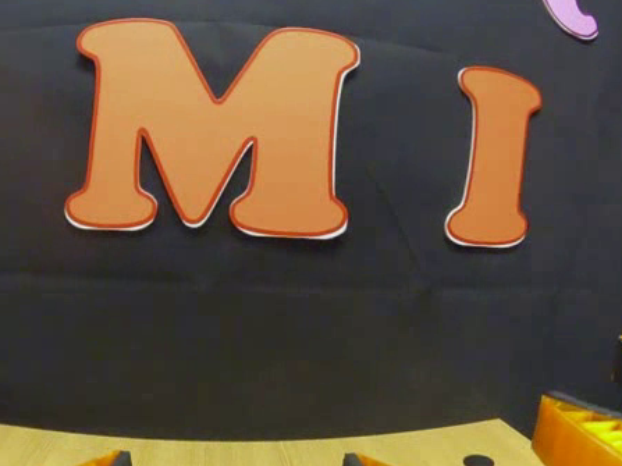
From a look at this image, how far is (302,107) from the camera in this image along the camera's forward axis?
57.1cm

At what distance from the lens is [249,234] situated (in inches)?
23.28

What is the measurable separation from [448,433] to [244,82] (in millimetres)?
756

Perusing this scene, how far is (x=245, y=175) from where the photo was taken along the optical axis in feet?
1.90

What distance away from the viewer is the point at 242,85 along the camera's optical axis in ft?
1.80

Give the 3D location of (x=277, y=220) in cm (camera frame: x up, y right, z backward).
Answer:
(1.9, -4.4, -58.9)

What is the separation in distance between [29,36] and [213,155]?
0.34 metres

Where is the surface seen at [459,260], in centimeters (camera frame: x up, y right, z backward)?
(-4.5, 23.3, -66.5)

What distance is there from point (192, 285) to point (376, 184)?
300mm

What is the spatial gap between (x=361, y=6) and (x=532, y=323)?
2.099 ft

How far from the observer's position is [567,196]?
0.67 m

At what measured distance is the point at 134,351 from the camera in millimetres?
590

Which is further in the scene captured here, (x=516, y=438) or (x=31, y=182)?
(x=516, y=438)

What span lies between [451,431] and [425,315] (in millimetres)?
297

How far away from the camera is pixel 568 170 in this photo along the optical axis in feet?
2.18

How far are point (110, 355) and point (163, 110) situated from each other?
405 millimetres

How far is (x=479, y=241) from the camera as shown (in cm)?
65.8

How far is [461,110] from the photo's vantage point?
2.026 ft

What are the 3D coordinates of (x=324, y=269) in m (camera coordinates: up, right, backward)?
(-0.057, 0.020, -0.624)

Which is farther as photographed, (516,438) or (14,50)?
(516,438)
